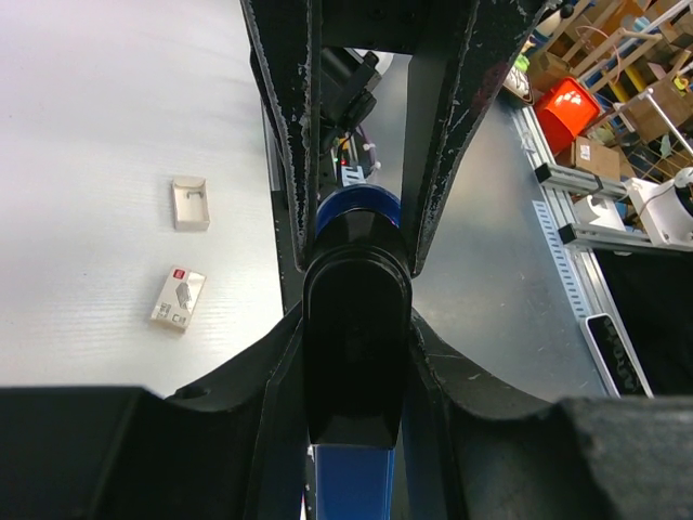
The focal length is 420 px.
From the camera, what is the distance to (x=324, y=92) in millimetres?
410

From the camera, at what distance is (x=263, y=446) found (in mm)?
71

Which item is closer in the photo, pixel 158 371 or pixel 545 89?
pixel 158 371

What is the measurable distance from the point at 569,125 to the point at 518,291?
7.650 ft

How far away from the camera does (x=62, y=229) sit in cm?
35.1

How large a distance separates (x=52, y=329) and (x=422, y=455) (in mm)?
334

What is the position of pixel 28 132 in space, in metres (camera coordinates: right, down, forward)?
(-0.286, -0.113, 0.370)

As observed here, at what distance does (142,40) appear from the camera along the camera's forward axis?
47.3 cm

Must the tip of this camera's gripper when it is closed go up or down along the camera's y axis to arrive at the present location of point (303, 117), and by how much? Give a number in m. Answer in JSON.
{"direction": "up", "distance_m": 0.053}

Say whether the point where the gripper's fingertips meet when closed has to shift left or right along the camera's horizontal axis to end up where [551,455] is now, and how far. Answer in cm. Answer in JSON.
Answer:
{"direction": "right", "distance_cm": 1.7}

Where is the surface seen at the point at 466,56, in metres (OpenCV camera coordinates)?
(0.025, -0.045, 0.093)

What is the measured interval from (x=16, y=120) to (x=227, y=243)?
209mm

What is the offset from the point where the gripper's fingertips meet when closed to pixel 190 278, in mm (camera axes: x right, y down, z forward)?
(-143, -3, 220)

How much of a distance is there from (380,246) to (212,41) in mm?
533

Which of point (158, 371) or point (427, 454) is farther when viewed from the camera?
point (158, 371)

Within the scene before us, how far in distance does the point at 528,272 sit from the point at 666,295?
413 millimetres

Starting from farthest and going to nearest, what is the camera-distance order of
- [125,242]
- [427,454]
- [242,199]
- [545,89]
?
[545,89], [242,199], [125,242], [427,454]

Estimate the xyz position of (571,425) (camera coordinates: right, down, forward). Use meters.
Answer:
(0.018, 0.013, 0.034)

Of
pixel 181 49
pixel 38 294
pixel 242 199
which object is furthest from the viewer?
pixel 181 49

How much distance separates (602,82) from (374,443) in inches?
142.53

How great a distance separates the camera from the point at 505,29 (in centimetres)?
9.0

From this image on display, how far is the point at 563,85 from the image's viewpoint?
266.8cm

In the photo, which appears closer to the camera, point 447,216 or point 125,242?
point 125,242

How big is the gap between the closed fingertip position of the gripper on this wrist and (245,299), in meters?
0.275

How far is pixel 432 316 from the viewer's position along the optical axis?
508 millimetres

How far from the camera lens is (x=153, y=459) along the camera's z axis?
0.040 meters

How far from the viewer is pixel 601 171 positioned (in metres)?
2.471
